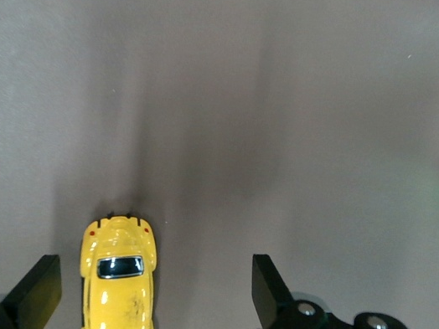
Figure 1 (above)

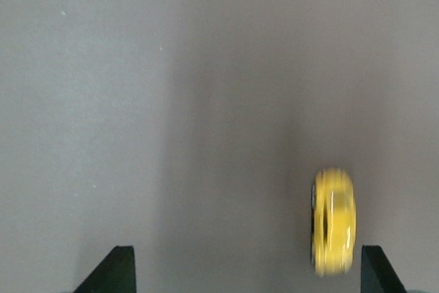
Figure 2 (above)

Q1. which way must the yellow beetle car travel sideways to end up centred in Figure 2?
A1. Left

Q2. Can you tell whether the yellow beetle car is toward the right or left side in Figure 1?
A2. Left

